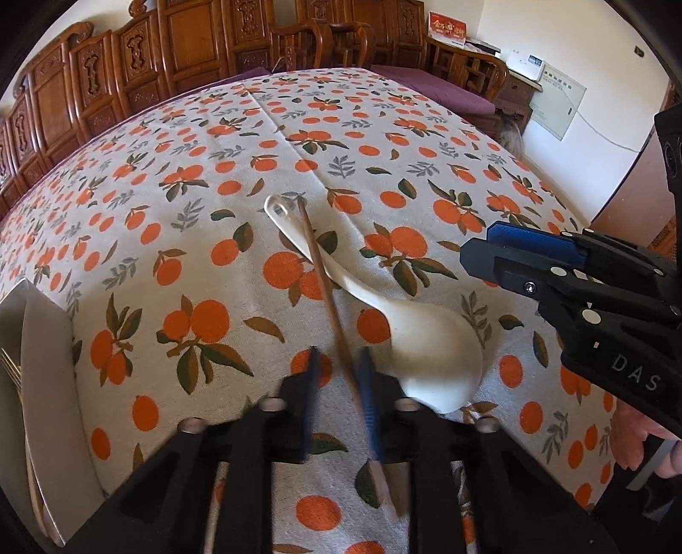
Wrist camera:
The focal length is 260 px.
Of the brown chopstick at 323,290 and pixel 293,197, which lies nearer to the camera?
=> The brown chopstick at 323,290
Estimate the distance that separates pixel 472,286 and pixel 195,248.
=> 19.1 cm
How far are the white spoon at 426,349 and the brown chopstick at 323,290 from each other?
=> 6.7 cm
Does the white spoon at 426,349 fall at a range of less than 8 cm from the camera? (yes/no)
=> No
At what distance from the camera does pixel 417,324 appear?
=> 12.5 cm
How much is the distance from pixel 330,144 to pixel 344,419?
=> 24.1 cm
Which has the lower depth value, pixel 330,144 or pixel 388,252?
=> Pixel 388,252
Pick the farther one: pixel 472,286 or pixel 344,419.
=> Pixel 472,286
